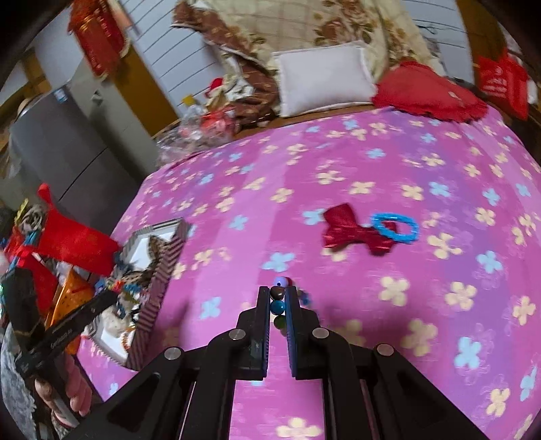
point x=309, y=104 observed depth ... 69 cm
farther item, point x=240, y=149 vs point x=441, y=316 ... point x=240, y=149
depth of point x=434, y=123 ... 36 cm
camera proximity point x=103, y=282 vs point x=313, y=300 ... point x=313, y=300
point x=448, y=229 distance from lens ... 21 cm
